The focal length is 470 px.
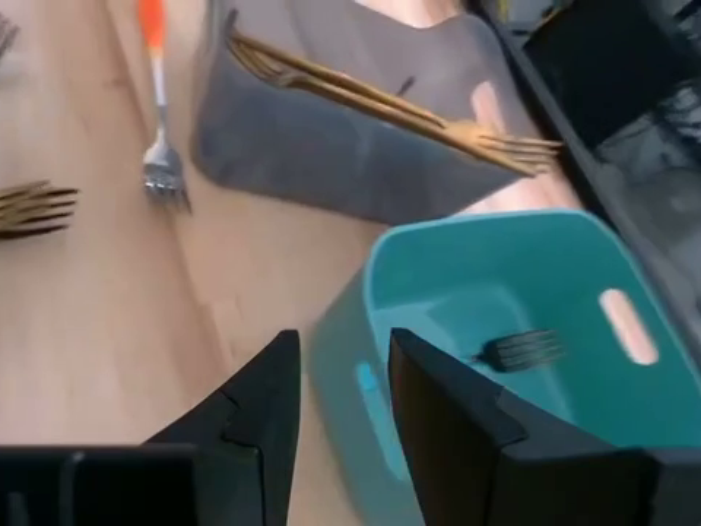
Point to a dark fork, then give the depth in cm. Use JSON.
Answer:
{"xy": [520, 348], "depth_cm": 32.2}

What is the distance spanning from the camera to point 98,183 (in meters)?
0.23

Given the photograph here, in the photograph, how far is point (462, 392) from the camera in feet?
0.25

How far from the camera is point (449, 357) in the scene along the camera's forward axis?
0.304 feet

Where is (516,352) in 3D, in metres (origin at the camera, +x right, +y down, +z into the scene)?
(0.107, 0.059, 0.320)

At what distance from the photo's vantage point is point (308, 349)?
0.25 metres

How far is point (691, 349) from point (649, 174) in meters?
2.65

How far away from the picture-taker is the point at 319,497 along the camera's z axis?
0.22 meters

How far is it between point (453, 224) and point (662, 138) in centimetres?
289.7

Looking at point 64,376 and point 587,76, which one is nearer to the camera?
point 64,376

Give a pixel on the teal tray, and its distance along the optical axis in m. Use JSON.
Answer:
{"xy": [425, 294], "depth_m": 0.302}

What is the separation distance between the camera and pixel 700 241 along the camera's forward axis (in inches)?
103.48

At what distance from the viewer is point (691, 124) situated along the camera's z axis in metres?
2.50

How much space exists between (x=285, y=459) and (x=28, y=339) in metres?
0.16

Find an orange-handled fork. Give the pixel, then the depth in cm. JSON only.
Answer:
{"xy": [161, 152], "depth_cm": 25.3}

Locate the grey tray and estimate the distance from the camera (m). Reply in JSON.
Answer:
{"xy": [323, 152], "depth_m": 0.254}

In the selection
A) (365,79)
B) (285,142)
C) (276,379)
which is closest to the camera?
(276,379)

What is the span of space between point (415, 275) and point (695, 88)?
2673 millimetres

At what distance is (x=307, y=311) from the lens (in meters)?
0.26

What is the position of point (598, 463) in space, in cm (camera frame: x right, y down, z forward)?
(2.3, 1.9, 4.7)

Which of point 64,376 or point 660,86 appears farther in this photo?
point 660,86
